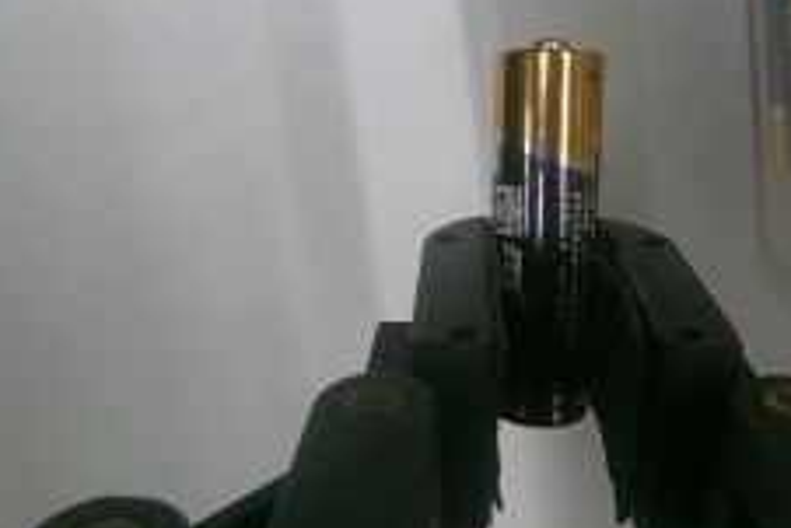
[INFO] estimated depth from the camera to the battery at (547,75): 8.9 cm.
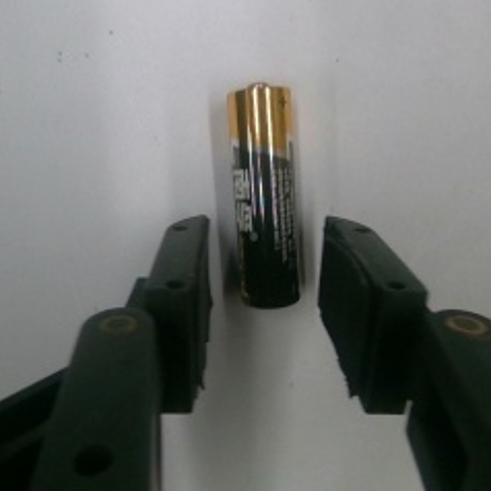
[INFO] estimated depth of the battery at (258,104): 9.5 cm.
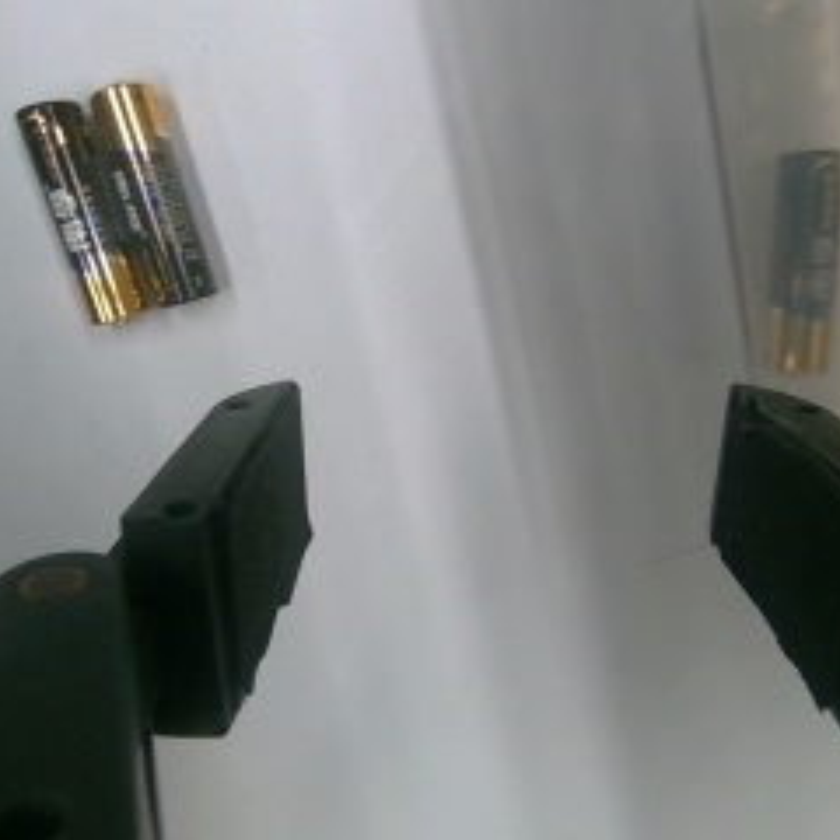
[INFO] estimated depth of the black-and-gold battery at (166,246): 17.2 cm.
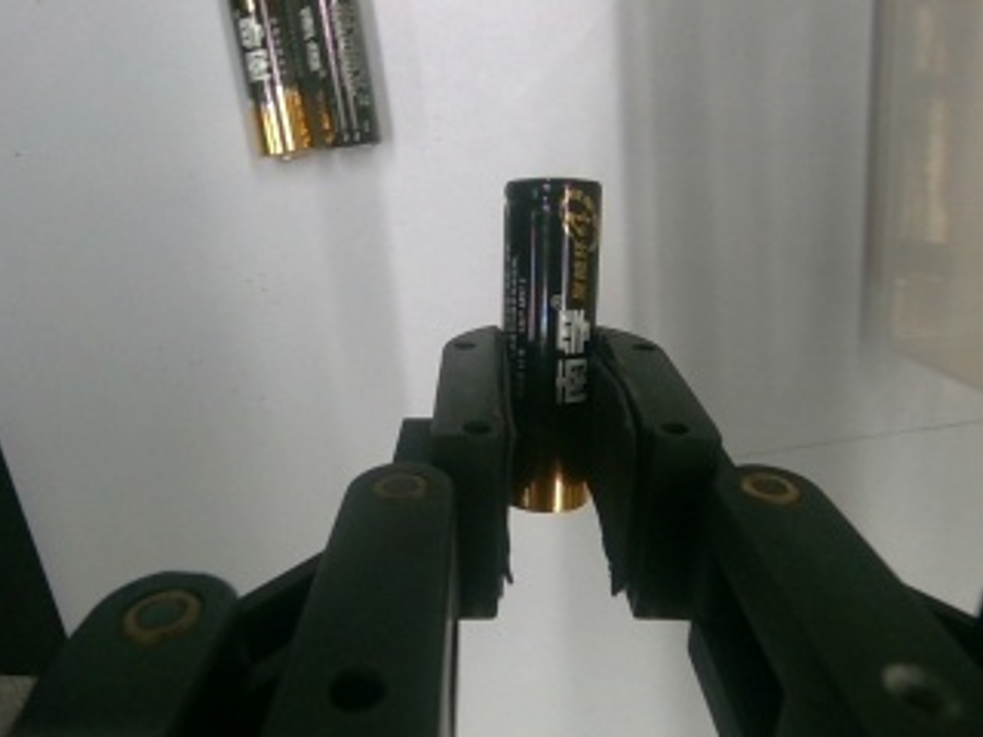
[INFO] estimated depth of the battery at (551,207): 8.9 cm.
